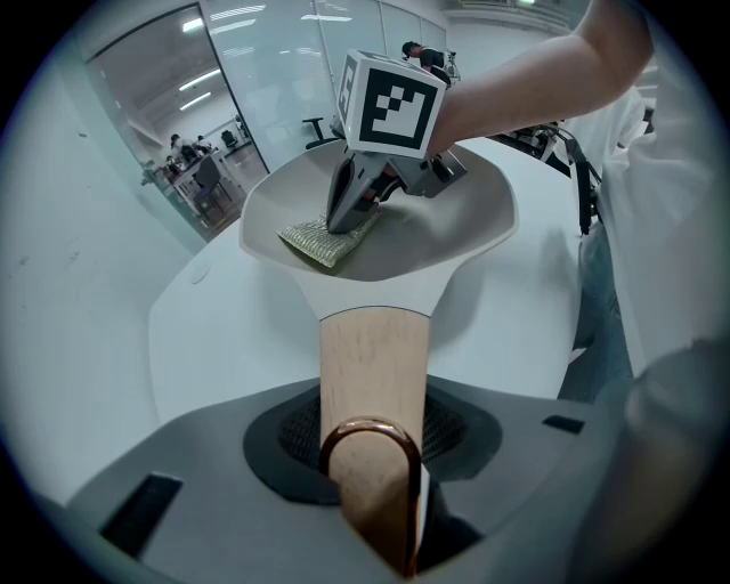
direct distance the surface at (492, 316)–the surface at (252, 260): 353 millimeters
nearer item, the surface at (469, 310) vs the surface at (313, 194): the surface at (469, 310)
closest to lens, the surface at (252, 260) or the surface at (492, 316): the surface at (492, 316)
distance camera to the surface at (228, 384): 159 millimeters
